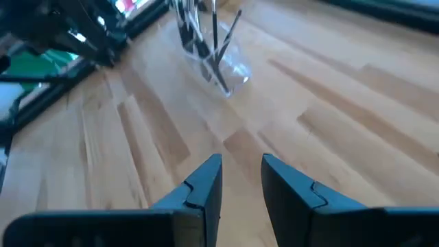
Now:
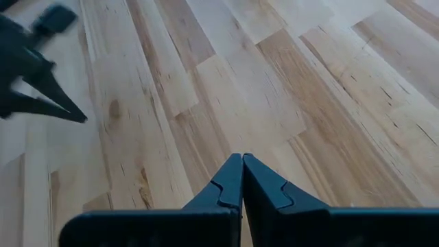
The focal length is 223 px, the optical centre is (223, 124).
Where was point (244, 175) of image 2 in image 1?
on the gripper
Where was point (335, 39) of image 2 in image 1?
[284, 131]
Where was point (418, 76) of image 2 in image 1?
[354, 159]
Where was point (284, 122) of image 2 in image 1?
[252, 215]
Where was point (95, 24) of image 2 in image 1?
[93, 135]
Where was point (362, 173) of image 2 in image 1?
out of view
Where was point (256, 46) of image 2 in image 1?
[223, 144]
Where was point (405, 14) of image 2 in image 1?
[334, 105]
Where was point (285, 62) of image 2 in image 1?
[247, 157]
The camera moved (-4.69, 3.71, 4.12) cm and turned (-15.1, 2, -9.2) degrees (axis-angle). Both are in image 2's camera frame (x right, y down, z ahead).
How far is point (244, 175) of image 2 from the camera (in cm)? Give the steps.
Match in image 1: it moves with the camera, so can't triangulate
Depth ≈ 8.5 cm
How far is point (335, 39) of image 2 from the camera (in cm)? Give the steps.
Match in image 1: (284, 131)
Lens distortion: small
Without the rotation = (284, 131) rotated by (15.1, -2, 9.2) degrees = (280, 81)
Parallax in x = 280 - 335 = -55 px
Pixels from centre = 280 - 223 = 57 px
Depth = (focal length * move right - pixels from centre * move ahead) / parallax = (223 * (-4.69) - 57 * 4.12) / (-55) = (-1045.87 - 234.84) / (-55) = -1280.71 / (-55) = 23.3 cm
